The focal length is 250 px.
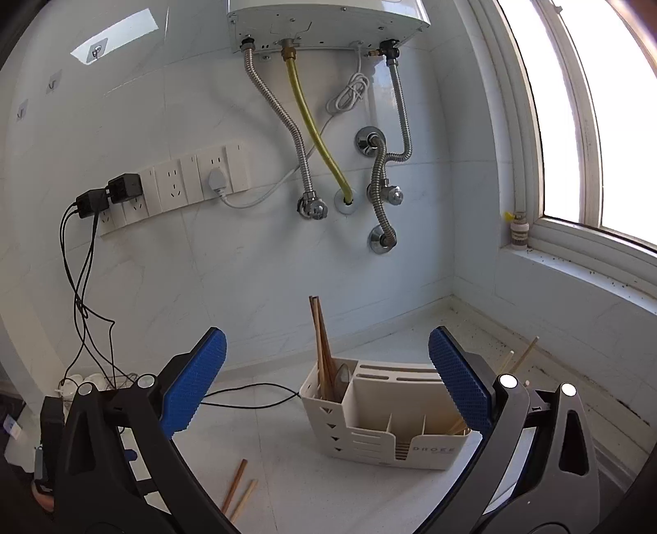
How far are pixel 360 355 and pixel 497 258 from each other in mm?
388

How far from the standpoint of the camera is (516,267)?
422 millimetres

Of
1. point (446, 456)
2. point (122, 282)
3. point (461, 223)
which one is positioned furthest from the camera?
point (461, 223)

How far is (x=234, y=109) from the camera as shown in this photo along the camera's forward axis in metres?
0.378

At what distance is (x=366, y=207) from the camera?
0.509 m

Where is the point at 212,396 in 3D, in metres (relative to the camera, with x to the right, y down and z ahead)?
(-0.263, 0.314, 0.475)

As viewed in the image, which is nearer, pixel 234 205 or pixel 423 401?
pixel 423 401

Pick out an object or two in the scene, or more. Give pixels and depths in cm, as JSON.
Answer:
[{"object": "holder", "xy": [381, 415], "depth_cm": 29.3}]

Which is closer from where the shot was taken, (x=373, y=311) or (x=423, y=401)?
(x=423, y=401)

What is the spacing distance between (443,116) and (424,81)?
0.100m

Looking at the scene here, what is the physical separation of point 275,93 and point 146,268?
0.422 m

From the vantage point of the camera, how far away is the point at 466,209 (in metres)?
0.536

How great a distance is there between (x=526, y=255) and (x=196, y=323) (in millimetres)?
709

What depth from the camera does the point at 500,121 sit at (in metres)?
0.379

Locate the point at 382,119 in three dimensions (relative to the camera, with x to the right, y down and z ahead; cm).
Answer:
(11.8, -29.5, 46.2)

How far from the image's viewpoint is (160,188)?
375 mm

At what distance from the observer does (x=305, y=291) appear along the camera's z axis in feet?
1.722

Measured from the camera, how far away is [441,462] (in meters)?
0.237
